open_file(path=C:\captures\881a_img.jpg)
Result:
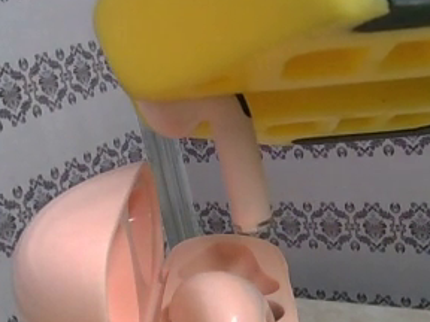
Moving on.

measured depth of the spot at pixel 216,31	6.8 cm
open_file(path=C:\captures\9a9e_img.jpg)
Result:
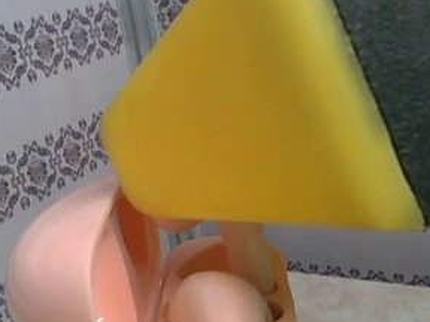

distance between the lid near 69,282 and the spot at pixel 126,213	1.7 cm
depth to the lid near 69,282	6.7 cm
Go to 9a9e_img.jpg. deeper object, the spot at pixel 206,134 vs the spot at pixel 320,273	The spot at pixel 320,273
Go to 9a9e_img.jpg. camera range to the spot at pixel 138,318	7.7 cm
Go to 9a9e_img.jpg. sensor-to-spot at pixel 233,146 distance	6.4 cm
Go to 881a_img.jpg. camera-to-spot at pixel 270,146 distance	79.4 cm
